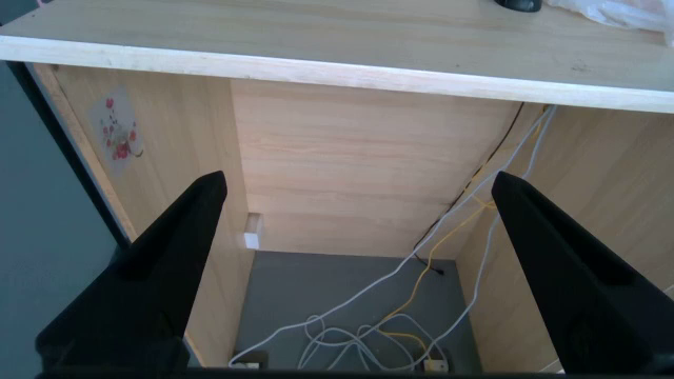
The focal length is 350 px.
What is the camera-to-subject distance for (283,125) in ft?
2.815

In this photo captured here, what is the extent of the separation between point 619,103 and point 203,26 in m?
0.320

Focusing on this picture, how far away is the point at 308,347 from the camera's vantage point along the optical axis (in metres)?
1.056

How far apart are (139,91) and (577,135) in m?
0.802

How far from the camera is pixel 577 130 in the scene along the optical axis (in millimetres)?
743

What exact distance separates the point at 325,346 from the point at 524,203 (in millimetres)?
1052

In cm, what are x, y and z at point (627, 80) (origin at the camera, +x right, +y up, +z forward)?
(21.4, 8.9, 26.6)

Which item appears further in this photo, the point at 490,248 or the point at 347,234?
the point at 347,234

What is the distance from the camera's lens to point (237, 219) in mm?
945

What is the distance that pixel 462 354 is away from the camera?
108.5 cm

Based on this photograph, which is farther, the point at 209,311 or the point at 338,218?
the point at 338,218

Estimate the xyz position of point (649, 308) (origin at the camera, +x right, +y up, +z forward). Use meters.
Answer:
(0.065, -0.023, 0.076)

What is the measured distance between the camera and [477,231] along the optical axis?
44.22 inches

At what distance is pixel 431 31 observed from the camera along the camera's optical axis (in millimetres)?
312

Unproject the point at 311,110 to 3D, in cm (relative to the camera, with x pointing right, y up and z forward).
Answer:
(-6.9, 20.8, 82.7)

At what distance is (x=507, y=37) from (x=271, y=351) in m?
1.003

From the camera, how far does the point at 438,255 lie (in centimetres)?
126.0

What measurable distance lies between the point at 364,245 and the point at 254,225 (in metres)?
0.388

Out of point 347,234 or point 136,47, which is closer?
point 136,47

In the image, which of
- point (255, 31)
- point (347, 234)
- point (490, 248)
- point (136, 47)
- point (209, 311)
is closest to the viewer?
point (136, 47)

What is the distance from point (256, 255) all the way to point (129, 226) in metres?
0.841

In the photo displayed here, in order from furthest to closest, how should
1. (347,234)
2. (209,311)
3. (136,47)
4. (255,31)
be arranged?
1. (347,234)
2. (209,311)
3. (255,31)
4. (136,47)

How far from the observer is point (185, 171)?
0.555 m
